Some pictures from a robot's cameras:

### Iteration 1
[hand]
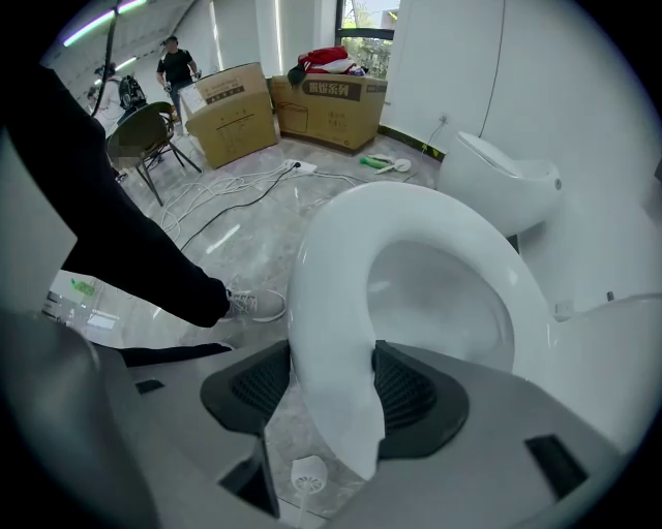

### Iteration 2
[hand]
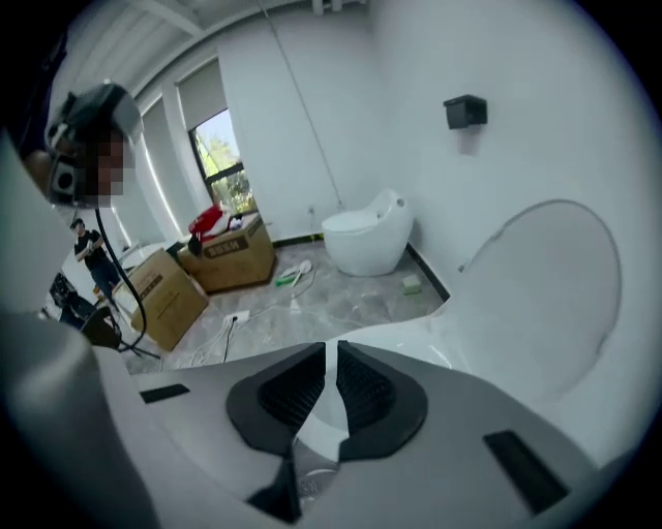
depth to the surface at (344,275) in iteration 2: 1286 millimeters
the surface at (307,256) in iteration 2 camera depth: 1638 millimeters
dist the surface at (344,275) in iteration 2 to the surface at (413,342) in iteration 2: 899 millimeters
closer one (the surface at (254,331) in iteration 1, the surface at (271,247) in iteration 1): The surface at (254,331) in iteration 1
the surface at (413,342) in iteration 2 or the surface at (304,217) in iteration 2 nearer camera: The surface at (413,342) in iteration 2
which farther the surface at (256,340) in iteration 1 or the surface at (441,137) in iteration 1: The surface at (441,137) in iteration 1
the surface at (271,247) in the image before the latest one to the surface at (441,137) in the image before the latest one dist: 1673 millimeters
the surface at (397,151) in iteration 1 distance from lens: 1113 millimeters
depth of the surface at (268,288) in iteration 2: 1306 millimeters
